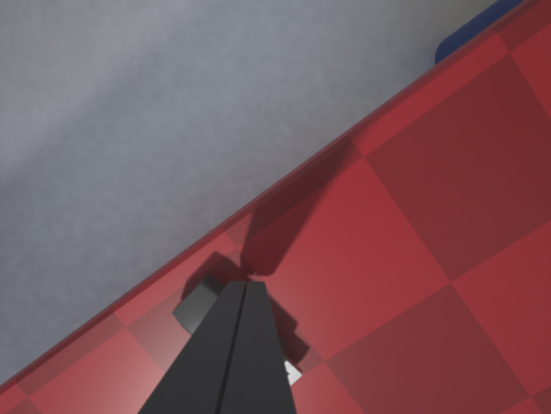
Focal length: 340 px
Prompt: Please compute the straight-line distance between point (74, 107) and point (40, 100). I need it in centimetres. Round it. Just the number.
Response: 8

Prompt: camera to point (3, 398) distance pls
I need it in centimetres. Round it. Just the number.
Response: 14

Prompt: distance from camera to point (299, 349) (centimetres)? Round it. Just the number.
Response: 13

Prompt: What's the distance from my viewpoint to point (245, 128) (centimetres)? Round it. Just the number.
Response: 71

Prompt: Of point (40, 100) and point (357, 201), which one is farther from the camera?
Response: point (40, 100)

Prompt: How far does the camera sit from point (74, 107) (centimetres)? Round it. Just the number.
Response: 73

Prompt: Please report the distance between the lens and point (96, 83). I need it in centimetres. Round it. Just the number.
Response: 71

